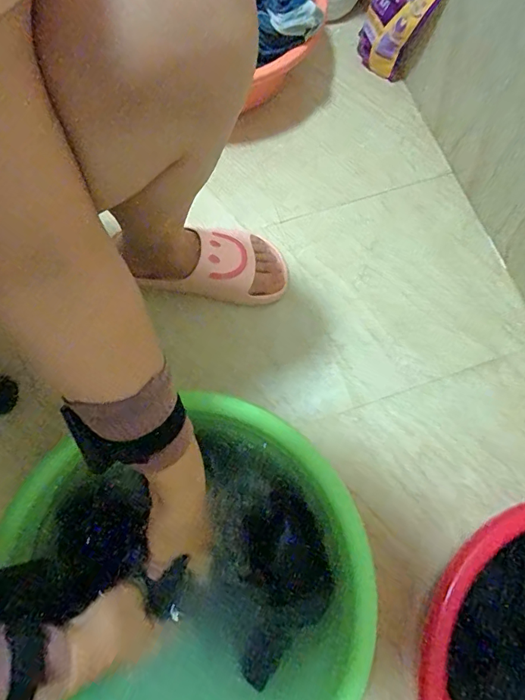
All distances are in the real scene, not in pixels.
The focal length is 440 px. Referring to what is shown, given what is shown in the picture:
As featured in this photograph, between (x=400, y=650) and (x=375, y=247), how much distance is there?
0.507 meters

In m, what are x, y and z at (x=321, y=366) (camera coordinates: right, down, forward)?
(0.080, 0.020, 0.613)

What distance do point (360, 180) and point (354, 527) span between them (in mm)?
497

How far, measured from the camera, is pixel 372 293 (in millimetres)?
636

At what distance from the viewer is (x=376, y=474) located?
58.3 centimetres

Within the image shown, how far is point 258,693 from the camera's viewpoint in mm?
440

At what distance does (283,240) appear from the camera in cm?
65.3

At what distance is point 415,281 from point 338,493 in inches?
13.13

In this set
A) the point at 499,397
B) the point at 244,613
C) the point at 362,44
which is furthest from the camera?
the point at 362,44

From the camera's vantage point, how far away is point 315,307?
2.062 feet

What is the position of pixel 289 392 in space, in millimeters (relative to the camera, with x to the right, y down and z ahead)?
(35, 55, 599)

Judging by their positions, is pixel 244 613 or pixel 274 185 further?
pixel 274 185

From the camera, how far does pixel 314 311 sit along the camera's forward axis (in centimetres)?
62.7

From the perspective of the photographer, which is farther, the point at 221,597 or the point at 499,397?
the point at 499,397

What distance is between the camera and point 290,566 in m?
0.457

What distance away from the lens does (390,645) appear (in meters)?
0.553

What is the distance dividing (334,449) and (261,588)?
197mm

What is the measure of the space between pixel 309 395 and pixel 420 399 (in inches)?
5.86

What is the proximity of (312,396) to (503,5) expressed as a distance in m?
0.502

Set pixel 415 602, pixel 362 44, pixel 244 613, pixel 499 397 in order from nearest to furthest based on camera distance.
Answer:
pixel 244 613, pixel 415 602, pixel 499 397, pixel 362 44

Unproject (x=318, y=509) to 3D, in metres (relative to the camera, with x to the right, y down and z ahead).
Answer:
(0.055, 0.159, 0.465)

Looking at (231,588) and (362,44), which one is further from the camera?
(362,44)

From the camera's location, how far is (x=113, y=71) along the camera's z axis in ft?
0.649
